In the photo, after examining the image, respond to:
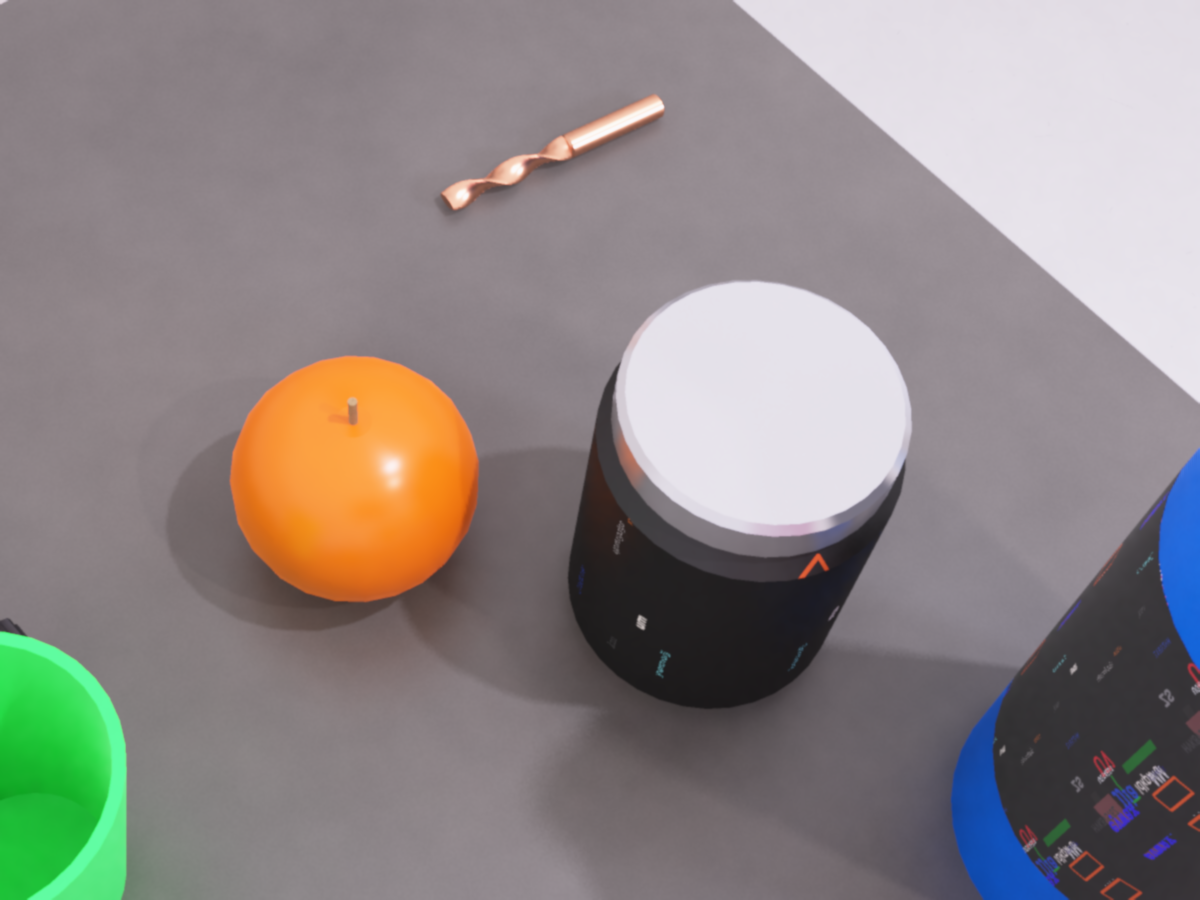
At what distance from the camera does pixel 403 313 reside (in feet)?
1.806

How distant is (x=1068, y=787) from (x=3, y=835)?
0.271 metres

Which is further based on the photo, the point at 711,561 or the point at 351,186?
the point at 351,186

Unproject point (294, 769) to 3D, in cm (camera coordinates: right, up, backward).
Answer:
(-8.4, -8.7, -47.3)

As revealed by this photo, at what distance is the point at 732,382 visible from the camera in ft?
1.374

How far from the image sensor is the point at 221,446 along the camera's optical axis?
0.520 metres

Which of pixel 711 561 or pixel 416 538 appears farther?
pixel 416 538

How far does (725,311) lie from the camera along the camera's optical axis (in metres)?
0.429

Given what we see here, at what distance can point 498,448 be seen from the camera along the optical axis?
1.738 feet

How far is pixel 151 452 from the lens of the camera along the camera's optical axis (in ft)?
1.697

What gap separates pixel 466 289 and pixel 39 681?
0.203 m

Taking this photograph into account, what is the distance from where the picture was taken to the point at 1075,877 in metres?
0.426

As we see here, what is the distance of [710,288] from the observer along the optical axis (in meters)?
0.432

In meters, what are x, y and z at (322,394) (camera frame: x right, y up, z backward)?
(-0.074, 0.015, -0.461)

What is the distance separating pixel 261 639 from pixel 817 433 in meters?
0.177

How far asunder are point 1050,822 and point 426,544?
0.175m

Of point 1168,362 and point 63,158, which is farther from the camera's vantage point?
point 1168,362

